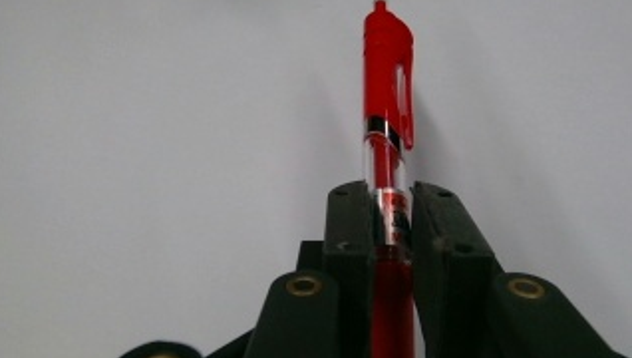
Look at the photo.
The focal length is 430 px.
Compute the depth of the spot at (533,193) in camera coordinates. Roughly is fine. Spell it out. one hundred fifty-eight millimetres
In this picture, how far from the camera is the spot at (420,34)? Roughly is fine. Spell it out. two hundred two millimetres
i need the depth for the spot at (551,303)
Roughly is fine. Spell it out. sixty-one millimetres
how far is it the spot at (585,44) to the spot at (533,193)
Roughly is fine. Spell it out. eighty-four millimetres
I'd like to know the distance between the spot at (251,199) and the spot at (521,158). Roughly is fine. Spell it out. one hundred seven millimetres
